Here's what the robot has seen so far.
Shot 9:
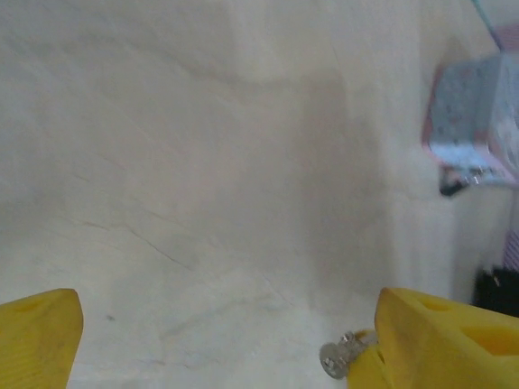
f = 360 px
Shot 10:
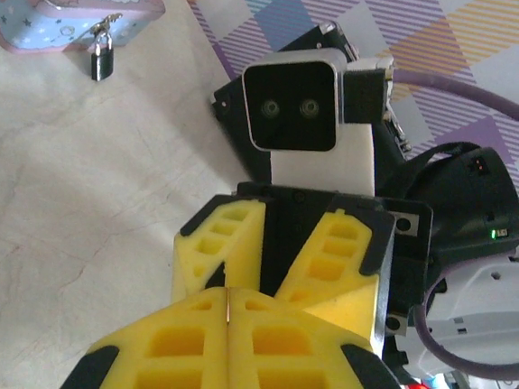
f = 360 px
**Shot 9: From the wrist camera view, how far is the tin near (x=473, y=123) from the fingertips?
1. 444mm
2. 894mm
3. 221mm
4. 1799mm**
1

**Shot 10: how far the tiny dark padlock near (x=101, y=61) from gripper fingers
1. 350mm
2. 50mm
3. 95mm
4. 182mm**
1

